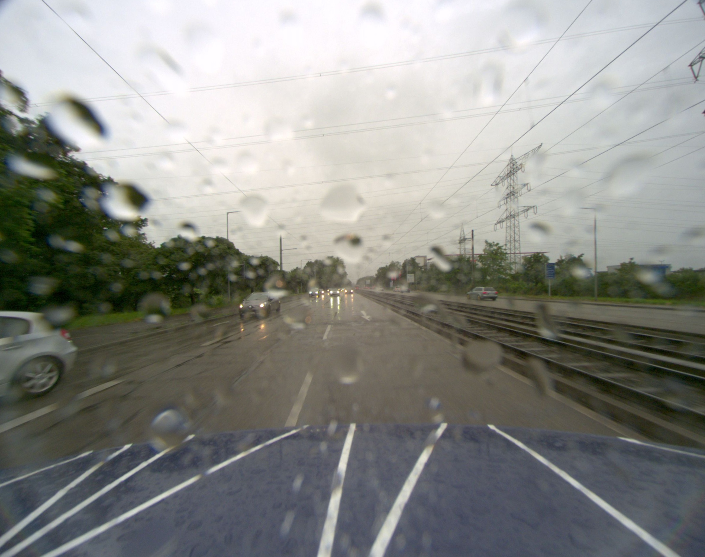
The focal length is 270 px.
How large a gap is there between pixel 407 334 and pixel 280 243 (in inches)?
1595

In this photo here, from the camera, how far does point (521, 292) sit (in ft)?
121

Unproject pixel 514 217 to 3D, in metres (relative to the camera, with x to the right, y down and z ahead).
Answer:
(39.56, -14.75, 66.44)

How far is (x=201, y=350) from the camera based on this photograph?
25.3ft

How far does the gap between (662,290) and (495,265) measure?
22.9 metres

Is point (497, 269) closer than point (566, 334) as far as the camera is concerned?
No

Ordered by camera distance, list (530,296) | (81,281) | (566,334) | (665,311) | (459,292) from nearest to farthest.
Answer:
1. (566,334)
2. (81,281)
3. (665,311)
4. (530,296)
5. (459,292)

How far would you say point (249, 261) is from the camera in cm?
2891

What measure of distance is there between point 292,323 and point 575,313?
1586 centimetres

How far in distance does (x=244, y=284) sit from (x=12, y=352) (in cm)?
2681

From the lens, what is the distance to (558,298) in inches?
1128

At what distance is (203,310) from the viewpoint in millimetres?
19661

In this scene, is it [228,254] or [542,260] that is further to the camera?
[542,260]

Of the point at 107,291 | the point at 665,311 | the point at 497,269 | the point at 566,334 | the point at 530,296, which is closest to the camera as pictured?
the point at 566,334

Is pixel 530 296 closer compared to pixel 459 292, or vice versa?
pixel 530 296

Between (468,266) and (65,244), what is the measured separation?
54.6 metres

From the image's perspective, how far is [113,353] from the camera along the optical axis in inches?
305

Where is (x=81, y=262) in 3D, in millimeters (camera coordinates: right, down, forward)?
(-14240, -822, 14252)

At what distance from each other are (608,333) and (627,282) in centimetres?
2270

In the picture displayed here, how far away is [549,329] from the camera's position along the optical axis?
1068cm

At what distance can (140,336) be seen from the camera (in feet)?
31.5

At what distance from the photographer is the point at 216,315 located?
56.3 feet

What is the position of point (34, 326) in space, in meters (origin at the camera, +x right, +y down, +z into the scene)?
(-5.18, 0.79, 4.37)
